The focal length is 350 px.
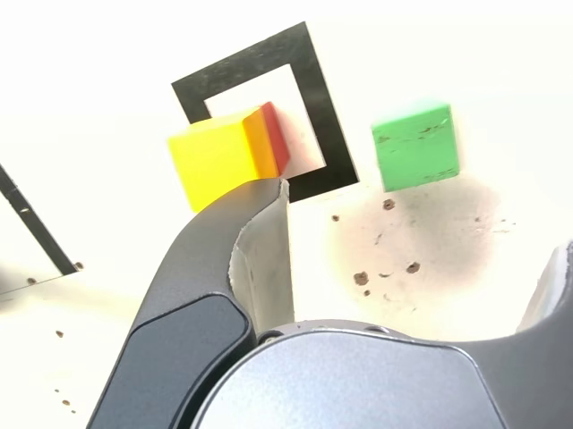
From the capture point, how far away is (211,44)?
8.64 inches

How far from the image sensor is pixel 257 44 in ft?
0.706

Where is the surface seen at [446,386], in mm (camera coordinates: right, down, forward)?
(24, 25, 50)

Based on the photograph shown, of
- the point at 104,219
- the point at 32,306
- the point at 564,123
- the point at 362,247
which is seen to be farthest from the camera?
the point at 32,306

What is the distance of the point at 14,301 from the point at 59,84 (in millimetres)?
242

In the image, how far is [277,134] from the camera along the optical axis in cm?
22.4

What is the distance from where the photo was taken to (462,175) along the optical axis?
228mm

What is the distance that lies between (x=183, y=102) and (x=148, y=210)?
9.4 centimetres

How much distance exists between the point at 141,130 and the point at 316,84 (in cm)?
13.0

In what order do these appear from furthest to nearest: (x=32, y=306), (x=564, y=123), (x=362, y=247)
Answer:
1. (x=32, y=306)
2. (x=362, y=247)
3. (x=564, y=123)

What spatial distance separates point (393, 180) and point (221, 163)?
0.317 feet

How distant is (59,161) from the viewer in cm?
27.5

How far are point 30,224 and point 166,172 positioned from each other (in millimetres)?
149

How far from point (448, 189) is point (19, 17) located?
0.311 metres

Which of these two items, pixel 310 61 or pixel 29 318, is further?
pixel 29 318

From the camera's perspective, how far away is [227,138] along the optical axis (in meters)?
0.159

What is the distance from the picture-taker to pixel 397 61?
206 mm

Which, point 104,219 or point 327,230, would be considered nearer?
point 327,230

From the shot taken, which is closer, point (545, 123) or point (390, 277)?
point (545, 123)

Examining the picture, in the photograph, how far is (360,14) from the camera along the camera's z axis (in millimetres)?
199

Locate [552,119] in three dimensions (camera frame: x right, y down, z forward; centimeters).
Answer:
(15.9, -5.7, 20.5)

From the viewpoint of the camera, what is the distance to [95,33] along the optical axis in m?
0.229

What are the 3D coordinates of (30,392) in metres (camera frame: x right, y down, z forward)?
(-0.309, 0.217, 0.423)
